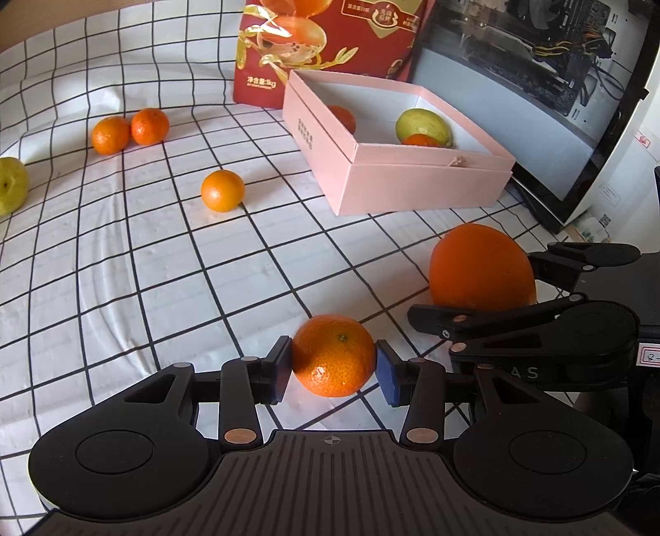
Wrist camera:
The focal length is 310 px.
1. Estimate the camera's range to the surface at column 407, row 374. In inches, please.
~4.0 inches
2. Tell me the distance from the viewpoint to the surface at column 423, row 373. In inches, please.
~3.6 inches
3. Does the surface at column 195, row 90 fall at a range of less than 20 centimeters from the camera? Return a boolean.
false
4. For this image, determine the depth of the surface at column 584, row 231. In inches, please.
~13.4 inches
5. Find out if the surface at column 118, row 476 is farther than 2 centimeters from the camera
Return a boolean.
true
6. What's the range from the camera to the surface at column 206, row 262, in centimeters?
~19.5 centimeters
